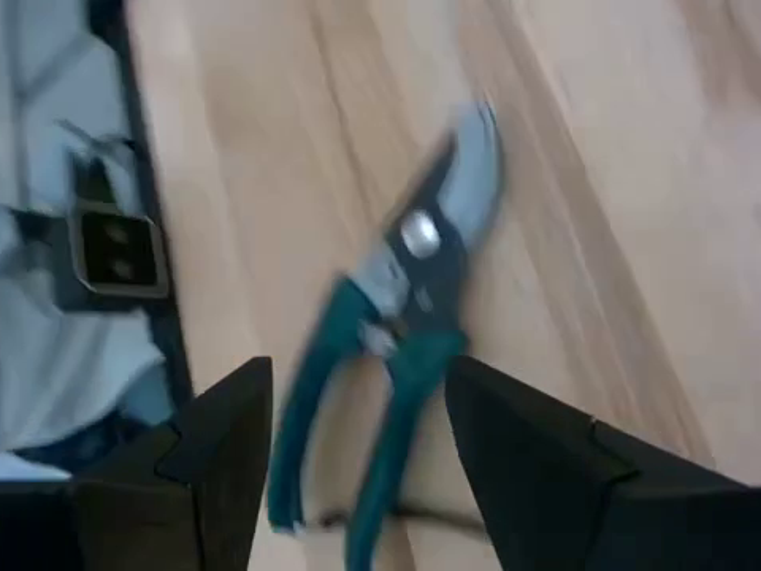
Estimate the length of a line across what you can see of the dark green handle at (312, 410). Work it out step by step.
True span ≈ 9.1 cm
Edges: (271, 521), (357, 290)
Span in the image = sqrt((357 - 271)^2 + (521 - 290)^2) = 246 px
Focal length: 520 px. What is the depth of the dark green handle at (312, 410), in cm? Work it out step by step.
Distance from the camera = focal length * true span / span in the image = 520 * 9.1 / 246 = 19.2 cm
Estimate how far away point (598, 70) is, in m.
0.156
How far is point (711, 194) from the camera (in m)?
0.136
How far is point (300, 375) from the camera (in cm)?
18.4
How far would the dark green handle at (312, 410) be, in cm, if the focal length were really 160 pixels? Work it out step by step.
Distance from the camera = focal length * true span / span in the image = 160 * 9.1 / 246 = 5.9 cm
